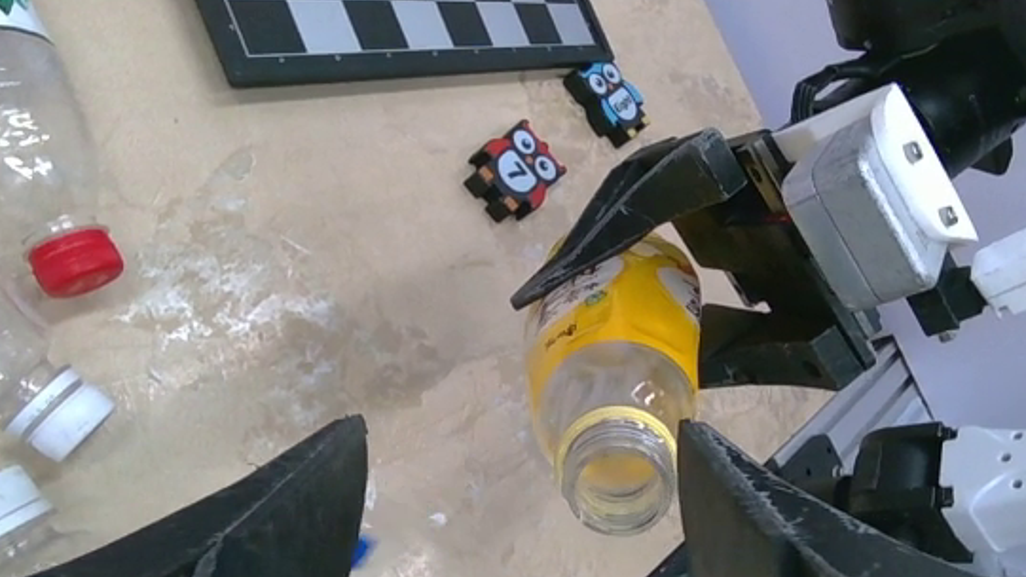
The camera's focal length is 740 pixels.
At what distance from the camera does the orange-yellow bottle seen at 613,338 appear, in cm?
22 centimetres

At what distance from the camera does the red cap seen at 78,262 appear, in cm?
30 centimetres

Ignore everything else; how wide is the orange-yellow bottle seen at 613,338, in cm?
5 centimetres

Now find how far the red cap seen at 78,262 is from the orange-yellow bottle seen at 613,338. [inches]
9 inches

